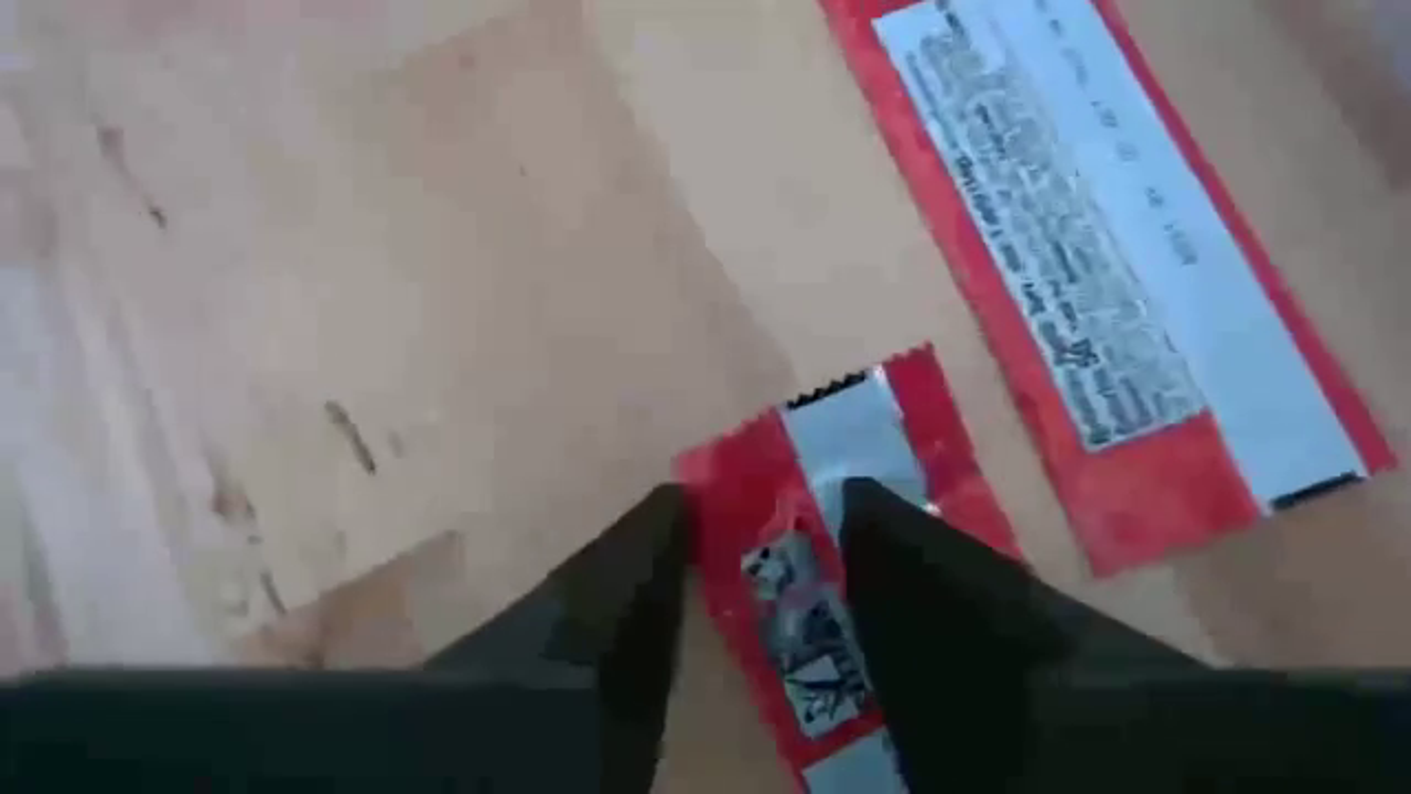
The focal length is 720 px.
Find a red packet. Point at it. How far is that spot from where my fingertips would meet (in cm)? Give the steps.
Where the fingertips would meet: at (775, 521), depth ≈ 10.9 cm
Red packet: at (1198, 417), depth ≈ 10.0 cm
Forward = object depth - fingertip depth = 10.0 - 10.9 = -0.9 cm
Right of the fingertips ≈ 5.9 cm
Down from the fingertips ≈ -1.6 cm
Straight-line distance = sqrt(forward^2 + right^2 + down^2) = sqrt((-0.9)^2 + 5.9^2 + (-1.6)^2) = 6.2 cm
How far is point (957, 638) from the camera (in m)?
0.07
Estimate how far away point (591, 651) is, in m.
0.06
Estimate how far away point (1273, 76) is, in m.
0.11
